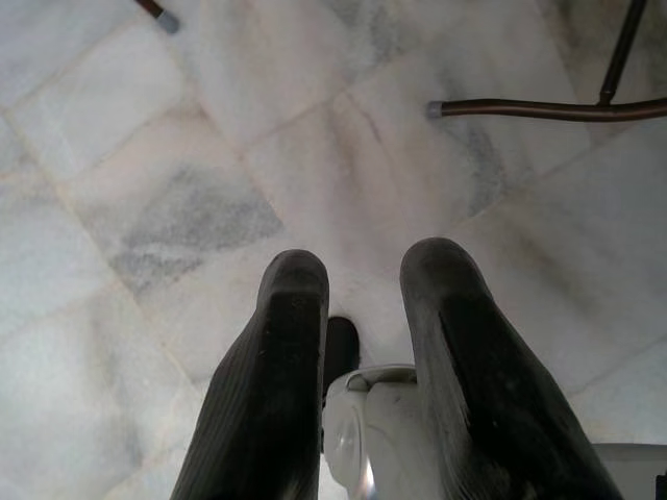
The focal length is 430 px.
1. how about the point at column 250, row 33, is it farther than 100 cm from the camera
no
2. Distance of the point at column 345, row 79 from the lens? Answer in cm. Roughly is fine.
68
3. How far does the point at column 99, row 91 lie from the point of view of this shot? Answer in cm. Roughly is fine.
65
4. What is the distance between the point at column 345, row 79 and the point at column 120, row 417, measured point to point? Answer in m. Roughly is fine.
0.62
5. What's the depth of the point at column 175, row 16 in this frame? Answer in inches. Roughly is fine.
26
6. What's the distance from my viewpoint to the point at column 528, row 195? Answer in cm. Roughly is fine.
69
